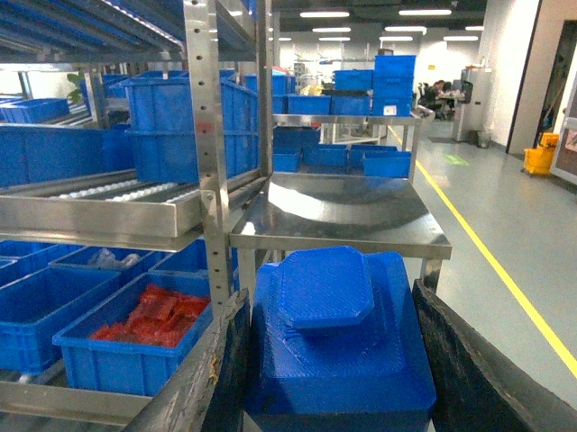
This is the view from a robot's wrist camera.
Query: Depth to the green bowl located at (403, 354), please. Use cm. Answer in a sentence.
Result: I can't see the green bowl here.
